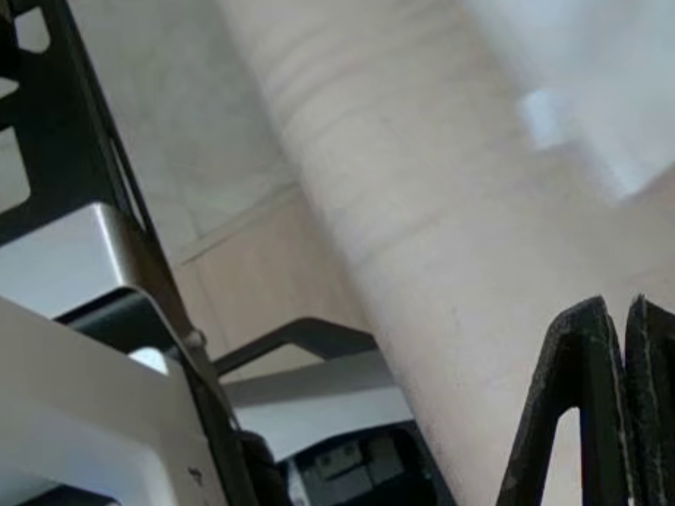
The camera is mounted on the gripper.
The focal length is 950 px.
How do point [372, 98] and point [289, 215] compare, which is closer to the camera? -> point [372, 98]
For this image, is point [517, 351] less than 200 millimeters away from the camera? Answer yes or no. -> no
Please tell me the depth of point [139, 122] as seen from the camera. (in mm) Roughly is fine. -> 1501
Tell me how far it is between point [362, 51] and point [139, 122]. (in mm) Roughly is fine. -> 1174
